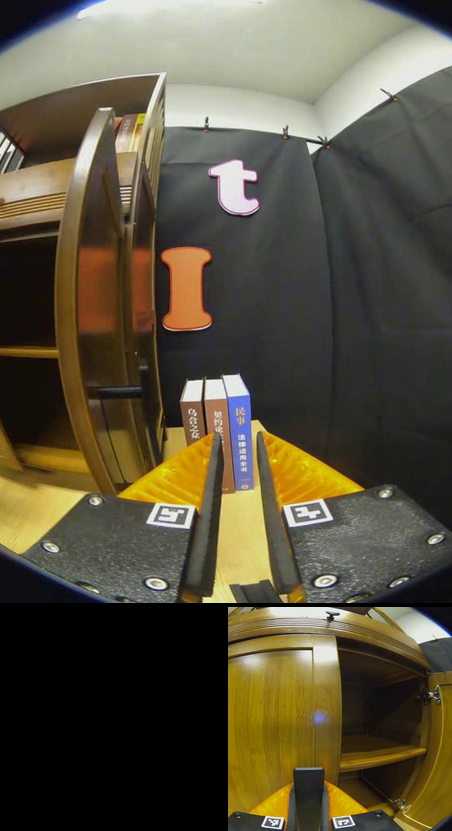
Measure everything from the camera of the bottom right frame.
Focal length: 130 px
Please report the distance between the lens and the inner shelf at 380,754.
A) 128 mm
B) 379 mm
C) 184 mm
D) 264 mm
D
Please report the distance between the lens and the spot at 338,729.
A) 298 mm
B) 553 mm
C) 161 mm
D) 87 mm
C
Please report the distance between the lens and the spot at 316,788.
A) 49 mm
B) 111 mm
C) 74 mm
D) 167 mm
B
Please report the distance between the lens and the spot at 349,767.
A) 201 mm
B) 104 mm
A
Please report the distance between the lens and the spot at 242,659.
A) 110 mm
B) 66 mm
A
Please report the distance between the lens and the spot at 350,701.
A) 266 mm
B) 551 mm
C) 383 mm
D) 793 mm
B
